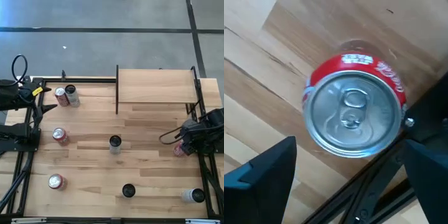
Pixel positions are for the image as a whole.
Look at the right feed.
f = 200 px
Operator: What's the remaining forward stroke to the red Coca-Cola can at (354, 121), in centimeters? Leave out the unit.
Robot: 0.8
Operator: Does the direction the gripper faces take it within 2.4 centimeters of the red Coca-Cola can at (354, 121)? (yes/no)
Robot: yes
